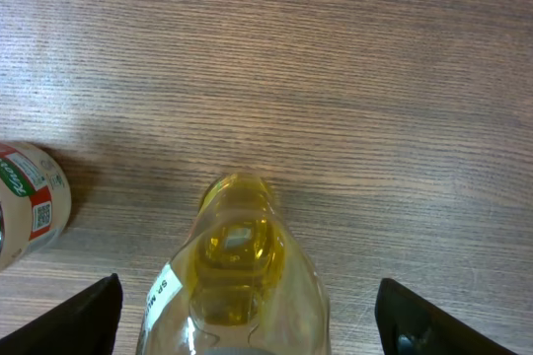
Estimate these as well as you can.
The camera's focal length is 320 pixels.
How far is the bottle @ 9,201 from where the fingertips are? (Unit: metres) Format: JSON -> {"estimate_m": 0.114}
